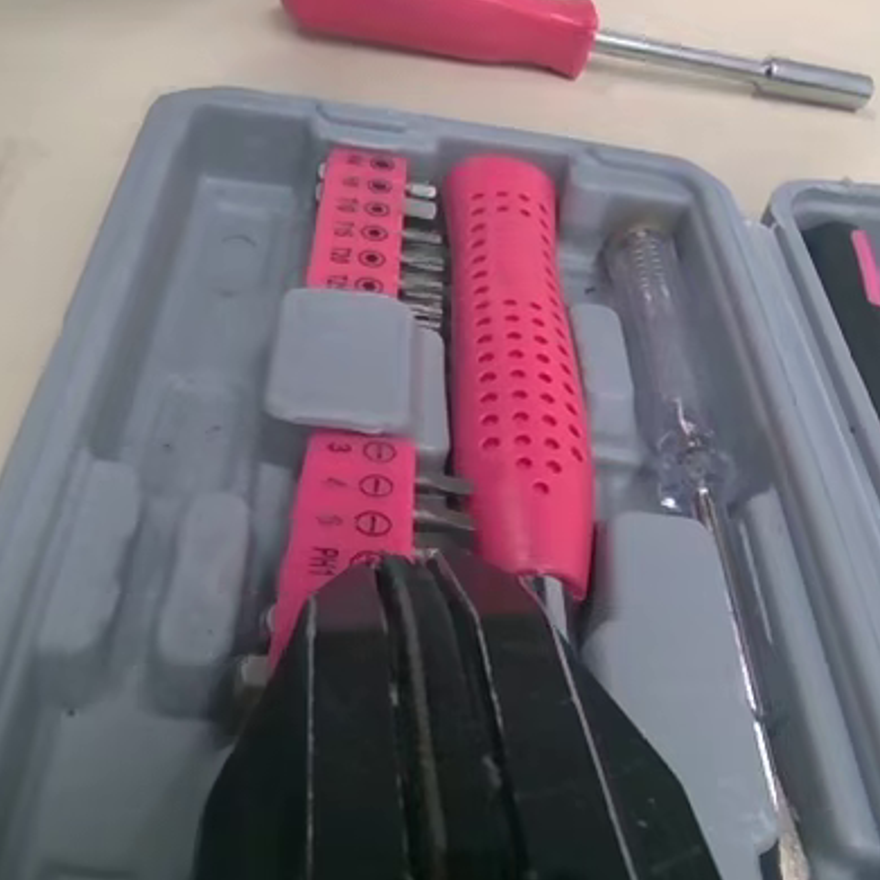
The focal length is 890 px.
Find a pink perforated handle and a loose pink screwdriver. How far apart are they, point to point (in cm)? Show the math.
Pink perforated handle: pixel (504, 348), depth ~ 14.5 cm
Loose pink screwdriver: pixel (538, 34), depth ~ 24.1 cm
Offset across the image ~ 10.4 cm
Depth offset = 24.1 - 14.5 = 9.6 cm
Total distance = sqrt(offset across the image**2 + depth offset**2) = sqrt(10.4**2 + 9.6**2) = 14.2 cm
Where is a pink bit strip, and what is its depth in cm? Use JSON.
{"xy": [357, 497], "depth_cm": 12.5}
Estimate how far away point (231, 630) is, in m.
0.114
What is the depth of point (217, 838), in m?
0.061
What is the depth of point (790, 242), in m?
0.177
